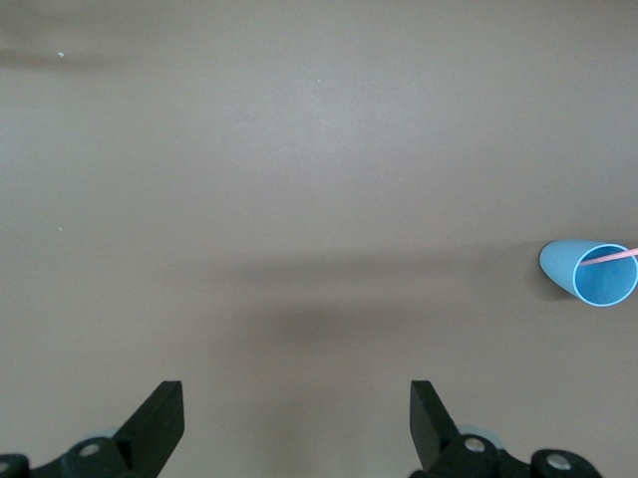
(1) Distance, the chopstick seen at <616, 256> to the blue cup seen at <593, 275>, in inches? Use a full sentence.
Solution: In the real scene, the chopstick seen at <616, 256> and the blue cup seen at <593, 275> are separated by 2.3 in, point to point.
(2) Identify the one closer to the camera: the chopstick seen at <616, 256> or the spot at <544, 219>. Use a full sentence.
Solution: Weighing the chopstick seen at <616, 256> against the spot at <544, 219> for camera distance, the nearer is the chopstick seen at <616, 256>.
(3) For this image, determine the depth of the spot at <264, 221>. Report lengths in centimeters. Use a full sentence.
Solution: From where the picture was taken, the spot at <264, 221> is about 56.6 cm away.
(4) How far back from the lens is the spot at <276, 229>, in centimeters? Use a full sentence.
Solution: Looking through the camera, the spot at <276, 229> is about 56.8 cm away.
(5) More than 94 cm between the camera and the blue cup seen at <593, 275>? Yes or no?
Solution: No
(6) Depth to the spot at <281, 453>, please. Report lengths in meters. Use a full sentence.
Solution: From the lens, the spot at <281, 453> is about 0.645 m away.
